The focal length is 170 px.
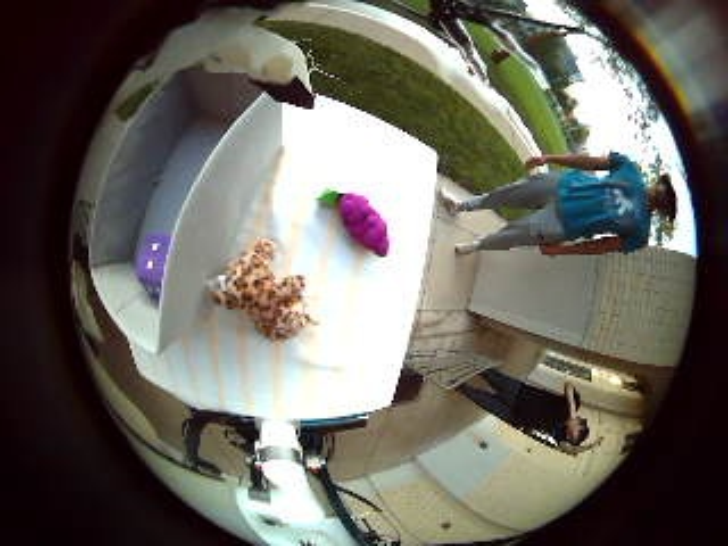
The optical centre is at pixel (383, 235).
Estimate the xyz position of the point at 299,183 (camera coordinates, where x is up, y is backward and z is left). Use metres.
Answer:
(0.117, -0.271, 0.138)

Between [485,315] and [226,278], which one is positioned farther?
[485,315]

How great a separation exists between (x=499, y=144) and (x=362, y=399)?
3.01 m

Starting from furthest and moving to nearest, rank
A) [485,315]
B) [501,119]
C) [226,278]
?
[501,119] → [485,315] → [226,278]

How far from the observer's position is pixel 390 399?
36.7 centimetres

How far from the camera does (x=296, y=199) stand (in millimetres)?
271

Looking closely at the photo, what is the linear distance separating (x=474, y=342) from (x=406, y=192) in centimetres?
211.6

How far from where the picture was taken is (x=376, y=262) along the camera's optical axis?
1.115 ft

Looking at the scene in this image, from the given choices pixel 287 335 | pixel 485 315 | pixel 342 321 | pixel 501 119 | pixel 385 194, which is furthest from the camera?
pixel 501 119

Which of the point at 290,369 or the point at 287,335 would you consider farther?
the point at 290,369

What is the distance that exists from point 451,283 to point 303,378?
1.45 m

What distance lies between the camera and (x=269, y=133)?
0.574 ft

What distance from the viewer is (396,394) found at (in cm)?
71.8

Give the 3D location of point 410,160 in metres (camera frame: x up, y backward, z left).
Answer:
(0.211, -0.372, -0.076)

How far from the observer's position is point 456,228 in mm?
1482

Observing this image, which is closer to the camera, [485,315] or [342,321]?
[342,321]

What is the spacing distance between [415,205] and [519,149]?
3.62 metres

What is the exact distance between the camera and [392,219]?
35.4cm

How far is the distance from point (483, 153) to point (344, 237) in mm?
2194

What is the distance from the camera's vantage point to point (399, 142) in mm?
357

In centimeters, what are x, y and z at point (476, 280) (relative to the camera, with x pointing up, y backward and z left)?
(-31.5, -159.9, -100.4)

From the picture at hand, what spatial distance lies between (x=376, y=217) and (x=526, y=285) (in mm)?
1565

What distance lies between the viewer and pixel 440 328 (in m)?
1.44
